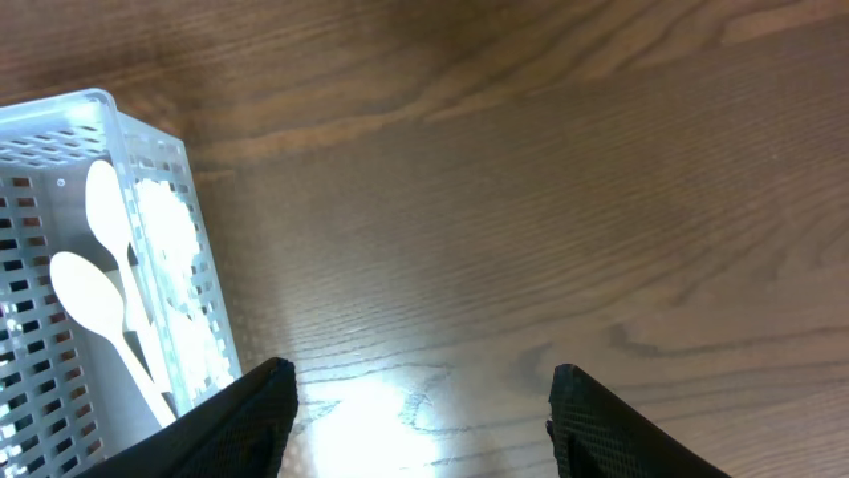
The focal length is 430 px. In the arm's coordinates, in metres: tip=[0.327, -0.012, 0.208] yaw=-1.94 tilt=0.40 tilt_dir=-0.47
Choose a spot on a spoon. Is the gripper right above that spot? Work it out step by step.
Spoon: at (89, 298)
Spot straight below the gripper: (408, 275)
Offset right in the image: about -0.217 m
Offset up in the image: about -0.015 m
Image right, in the arm's axes = (cos(yaw), sin(yaw)) = (cos(-1.94), sin(-1.94)) = (-0.361, -0.933)
Image up, in the arm's axes = (-sin(yaw), cos(yaw)) = (0.933, -0.361)
Move = offset right * image right + offset up * image up = -0.217 * (-0.361, -0.933) + (-0.015) * (0.933, -0.361) = (0.064, 0.208) m
New position = tip + move = (0.327, -0.012) + (0.064, 0.208) = (0.391, 0.196) m
Distance to move = sqrt(0.064^2 + 0.208^2) = 0.218 m
Lined up (within 0.02 m)? 0.218 >= 0.02, so no
